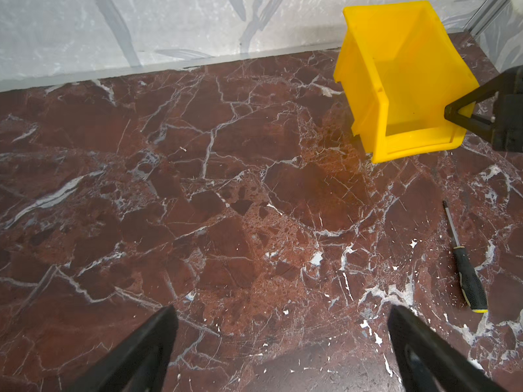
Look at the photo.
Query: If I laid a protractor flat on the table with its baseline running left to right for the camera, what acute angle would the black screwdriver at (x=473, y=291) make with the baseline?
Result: 89°
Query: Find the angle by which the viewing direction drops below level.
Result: 70°
